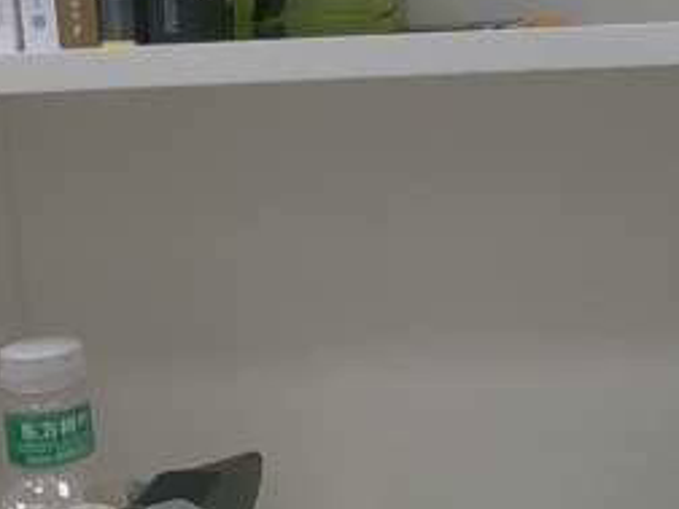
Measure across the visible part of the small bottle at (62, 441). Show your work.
Actual span: about 4.0 cm
Edge pixels: (7, 441), (94, 442)
Apparent span = sqrt((94 - 7)^2 + (442 - 441)^2) = 87 px
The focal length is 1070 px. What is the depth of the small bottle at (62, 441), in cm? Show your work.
Depth = focal length * actual span / apparent span = 1070 * 4.0 / 87 = 49.2 cm
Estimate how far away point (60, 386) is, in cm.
51.8
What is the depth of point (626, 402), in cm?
72.7
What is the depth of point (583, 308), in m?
0.72
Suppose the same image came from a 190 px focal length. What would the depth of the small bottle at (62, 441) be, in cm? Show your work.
Depth = focal length * actual span / apparent span = 190 * 4.0 / 87 = 8.7 cm
